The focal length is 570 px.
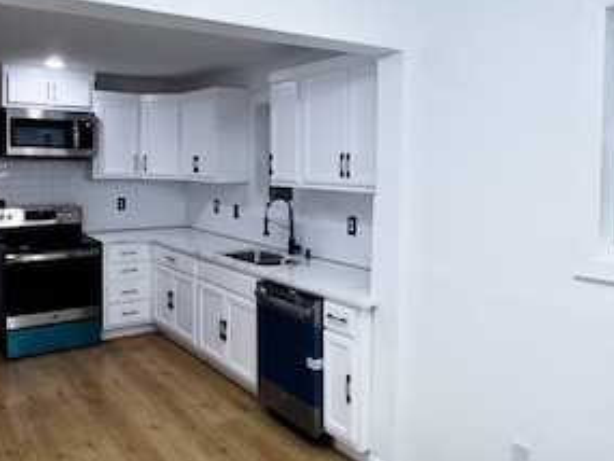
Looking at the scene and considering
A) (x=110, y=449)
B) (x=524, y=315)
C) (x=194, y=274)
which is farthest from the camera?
(x=194, y=274)

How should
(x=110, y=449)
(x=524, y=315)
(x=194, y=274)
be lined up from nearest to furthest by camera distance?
1. (x=524, y=315)
2. (x=110, y=449)
3. (x=194, y=274)

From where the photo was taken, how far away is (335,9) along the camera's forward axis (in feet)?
8.12

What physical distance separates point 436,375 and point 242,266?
60.2 inches

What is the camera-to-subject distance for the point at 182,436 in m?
3.37

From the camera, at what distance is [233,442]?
10.9ft

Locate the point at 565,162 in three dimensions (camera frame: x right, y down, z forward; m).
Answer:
(0.97, -0.27, 2.25)

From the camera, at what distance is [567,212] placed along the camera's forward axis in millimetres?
2263

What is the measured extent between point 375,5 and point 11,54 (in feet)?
10.1

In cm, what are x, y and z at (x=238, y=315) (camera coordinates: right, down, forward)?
(-49, 57, 394)

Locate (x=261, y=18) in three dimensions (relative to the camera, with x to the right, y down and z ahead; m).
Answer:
(-0.19, -0.87, 2.24)

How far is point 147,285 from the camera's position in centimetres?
508

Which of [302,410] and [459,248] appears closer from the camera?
[459,248]

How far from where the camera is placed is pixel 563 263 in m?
2.30

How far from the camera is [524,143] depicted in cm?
238

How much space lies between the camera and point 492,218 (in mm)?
2529

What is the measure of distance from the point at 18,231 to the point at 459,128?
152 inches

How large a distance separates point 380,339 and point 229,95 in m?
2.65

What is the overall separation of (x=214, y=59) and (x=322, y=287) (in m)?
2.27

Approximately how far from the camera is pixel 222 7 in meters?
2.11

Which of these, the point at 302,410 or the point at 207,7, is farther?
the point at 302,410

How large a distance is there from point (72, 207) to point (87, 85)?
3.64 ft

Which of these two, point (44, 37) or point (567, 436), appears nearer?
point (567, 436)
